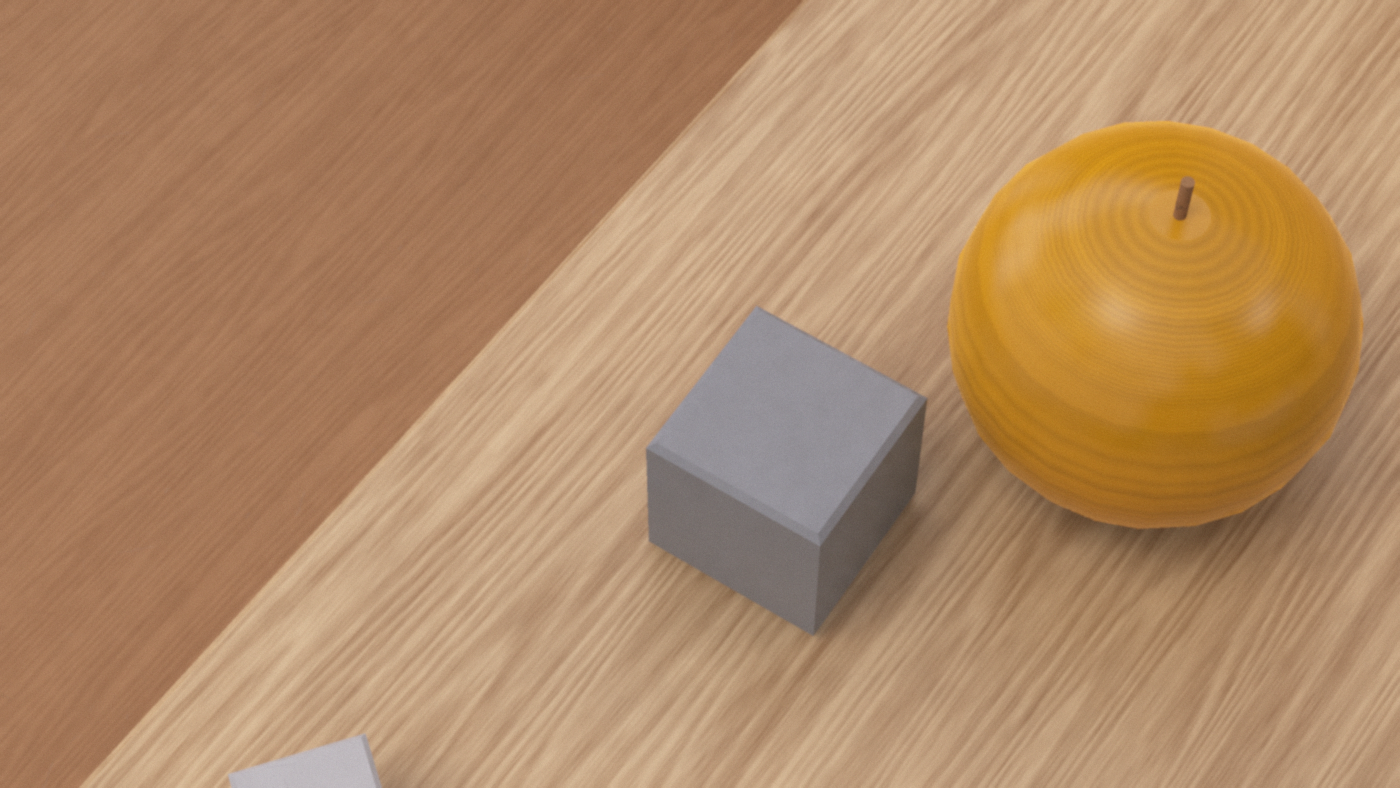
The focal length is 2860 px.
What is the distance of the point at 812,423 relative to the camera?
54.1 cm

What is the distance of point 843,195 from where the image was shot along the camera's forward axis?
2.024 feet

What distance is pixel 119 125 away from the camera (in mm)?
1538

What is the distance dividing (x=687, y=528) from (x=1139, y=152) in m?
0.11

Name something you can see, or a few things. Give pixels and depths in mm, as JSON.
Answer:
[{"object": "cube", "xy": [784, 469], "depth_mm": 535}]

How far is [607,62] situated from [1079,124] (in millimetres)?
951

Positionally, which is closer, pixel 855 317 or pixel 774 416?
pixel 774 416

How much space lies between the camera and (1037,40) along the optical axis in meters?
0.64

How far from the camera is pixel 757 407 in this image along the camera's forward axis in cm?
54.2

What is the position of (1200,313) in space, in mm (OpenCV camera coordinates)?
(91, -15, 517)

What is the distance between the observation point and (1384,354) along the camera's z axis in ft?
1.95

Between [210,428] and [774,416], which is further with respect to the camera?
[210,428]

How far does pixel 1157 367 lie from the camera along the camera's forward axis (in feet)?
1.70

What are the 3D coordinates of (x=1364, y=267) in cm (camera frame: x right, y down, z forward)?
(14.1, -2.7, 60.7)

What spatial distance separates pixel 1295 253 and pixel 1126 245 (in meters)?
0.03

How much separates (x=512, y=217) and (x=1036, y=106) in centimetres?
89.3

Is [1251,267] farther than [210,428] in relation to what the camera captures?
No

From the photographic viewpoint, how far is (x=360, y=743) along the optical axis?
20.45 inches
